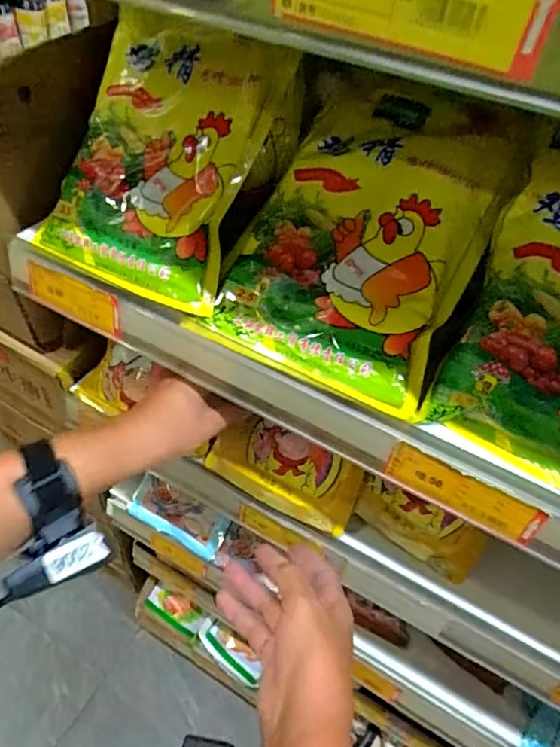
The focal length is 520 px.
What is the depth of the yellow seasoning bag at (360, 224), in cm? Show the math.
Opposite edges: (432, 87), (297, 374)
Real span ≈ 23.6 cm
Span in the image = √((432 - 297)² + (374 - 87)²) = 317 px
Distance from the camera = focal length · real span / span in the image = 520 · 23.6 / 317 = 38.7 cm
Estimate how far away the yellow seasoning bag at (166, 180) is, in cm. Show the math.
Opposite edges: (224, 32), (128, 291)
Real span ≈ 21.6 cm
Span in the image = √((224 - 128)² + (291 - 32)²) = 276 px
Distance from the camera = focal length · real span / span in the image = 520 · 21.6 / 276 = 40.7 cm
